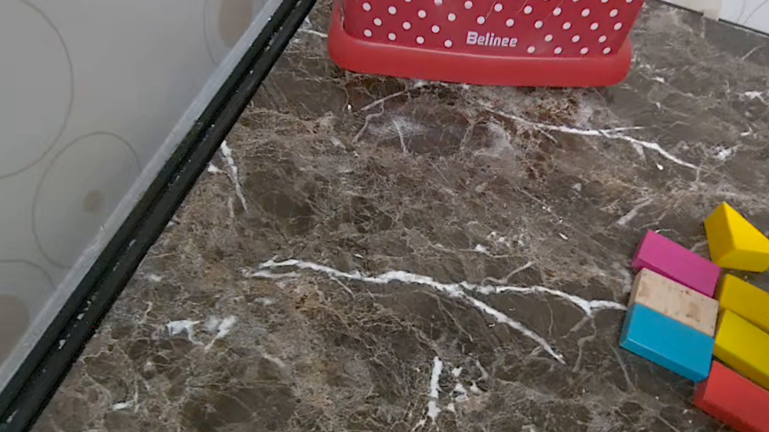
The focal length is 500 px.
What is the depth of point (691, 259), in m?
0.389
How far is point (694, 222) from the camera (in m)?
0.424
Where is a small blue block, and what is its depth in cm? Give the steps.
Location: (658, 338)
Edges: (625, 322), (711, 363)
Span in the image = sqrt((711 - 625)**2 + (363 - 322)**2) = 95 px
True span ~ 6.5 cm
Distance = focal length * true span / span in the image = 500 * 6.5 / 95 = 34.2 cm
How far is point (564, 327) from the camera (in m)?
0.368
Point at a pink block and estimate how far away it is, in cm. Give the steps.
Location: (664, 254)
Edges: (639, 249), (720, 277)
Span in the image = sqrt((720 - 639)**2 + (277 - 249)**2) = 86 px
True span ~ 6.5 cm
Distance = focal length * true span / span in the image = 500 * 6.5 / 86 = 37.8 cm
